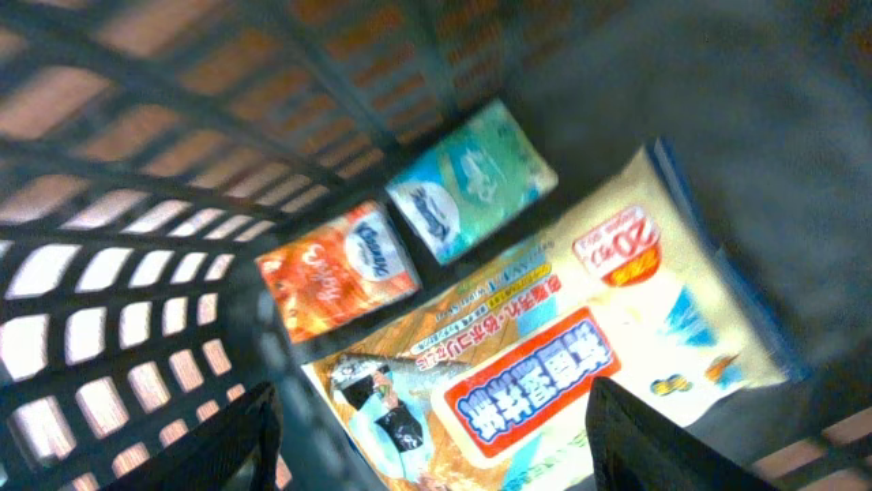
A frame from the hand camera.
- If the photo were cut vertically halfway between the small printed pack at (337, 273) and the teal pack at (480, 176), would the teal pack at (480, 176) be on the left or right piece?
- right
- Is the x-value of the teal pack at (480, 176) larger than that of the small printed pack at (337, 273) in the image?
- yes
